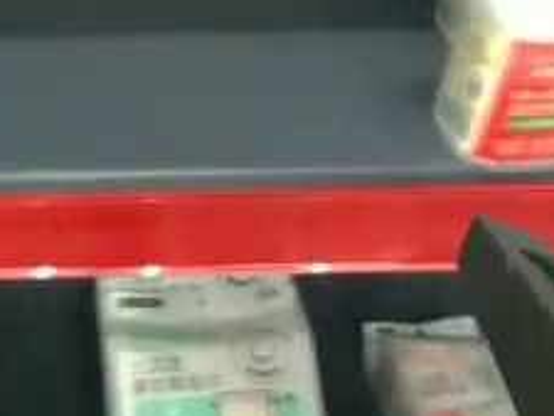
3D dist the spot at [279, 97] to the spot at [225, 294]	31.7 centimeters
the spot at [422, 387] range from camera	76.9 centimeters
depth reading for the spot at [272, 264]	38.1 centimeters
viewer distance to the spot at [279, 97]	42.5 centimeters
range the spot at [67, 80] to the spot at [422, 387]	48.1 centimeters
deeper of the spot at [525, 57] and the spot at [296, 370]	the spot at [296, 370]
